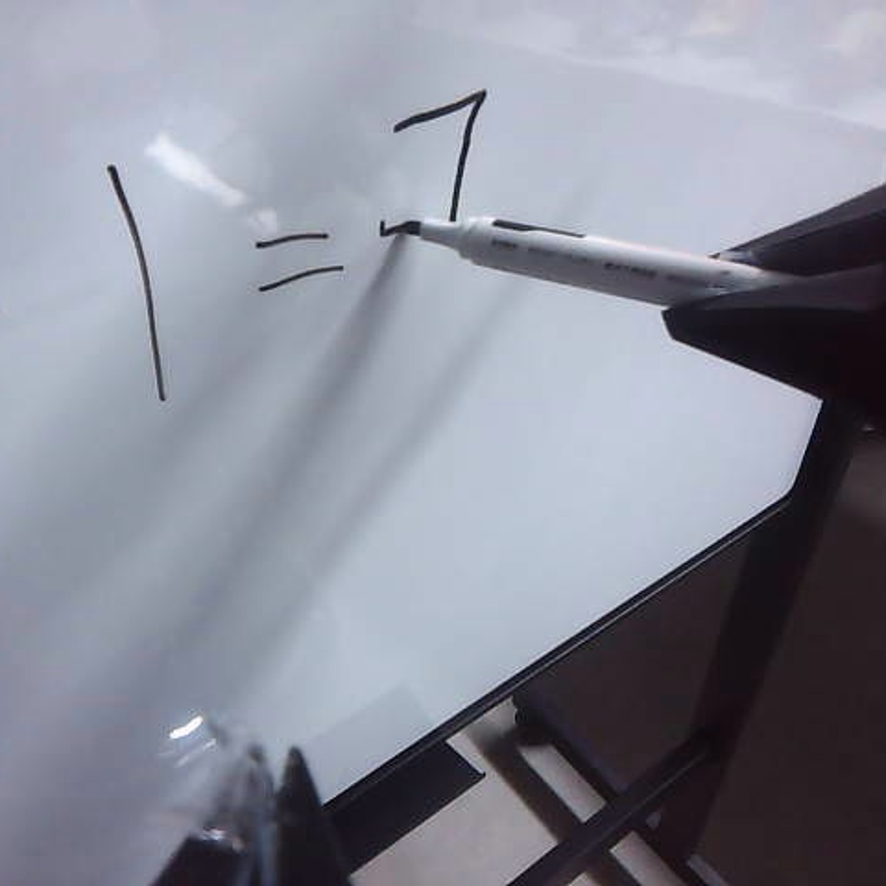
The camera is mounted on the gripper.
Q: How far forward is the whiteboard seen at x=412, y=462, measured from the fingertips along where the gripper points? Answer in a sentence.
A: Measured along the approach axis, the fingertips are short of the whiteboard seen at x=412, y=462 by 22.9 centimetres.
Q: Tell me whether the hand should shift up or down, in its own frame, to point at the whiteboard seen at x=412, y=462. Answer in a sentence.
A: For pointing at the whiteboard seen at x=412, y=462, the required vertical shift in gripper coordinates is down.
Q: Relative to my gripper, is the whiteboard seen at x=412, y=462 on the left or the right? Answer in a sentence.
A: The whiteboard seen at x=412, y=462 is positioned to the gripper's right.
